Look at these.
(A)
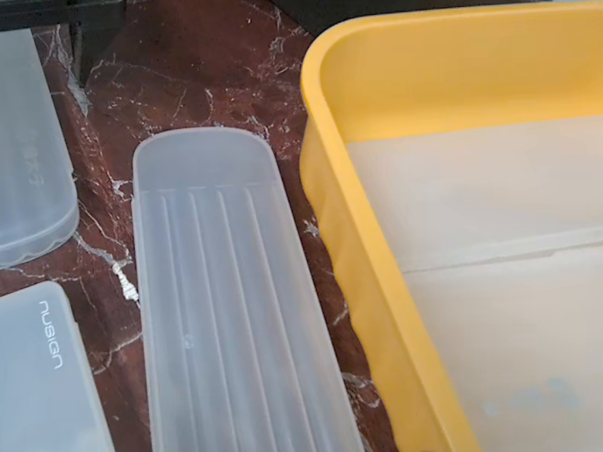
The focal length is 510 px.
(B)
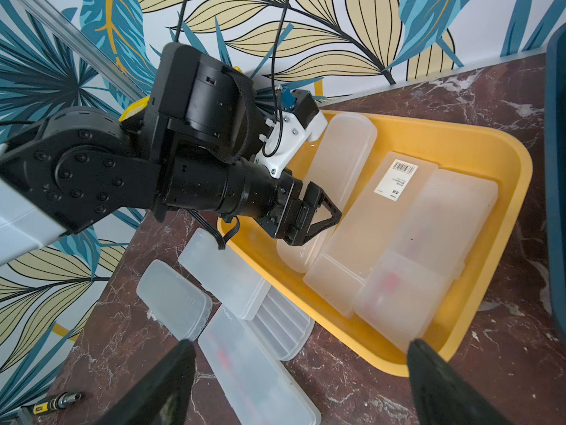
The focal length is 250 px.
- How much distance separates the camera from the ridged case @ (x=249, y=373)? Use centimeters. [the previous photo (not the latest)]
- 21cm
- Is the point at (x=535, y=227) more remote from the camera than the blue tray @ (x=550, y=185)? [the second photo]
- yes
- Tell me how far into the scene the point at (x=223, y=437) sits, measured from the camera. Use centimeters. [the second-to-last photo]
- 19cm
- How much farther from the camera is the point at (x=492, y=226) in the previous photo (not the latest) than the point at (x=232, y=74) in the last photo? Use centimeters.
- 7cm
